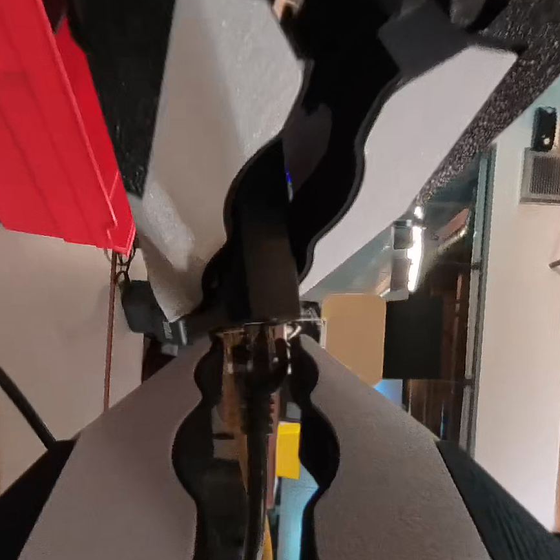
Need depth of the spot at (490, 424) from the camera. Report lengths in feet. No need to be exact.
It's about 13 feet away.
how far away is the spot at (508, 305) from the camera in this shot
Report lengths in feet. No need to be exact.
Depth: 14 feet.
Give me the depth of the spot at (529, 330). Report lengths in feet. No need to be exact.
Depth: 14 feet.
Figure out whether the spot at (436, 184) or the spot at (176, 460) is nearer the camera.
That would be the spot at (176, 460).
What distance is the spot at (148, 336) from the camera at? Report lengths in feet. No need to be exact.
That's 9 feet.
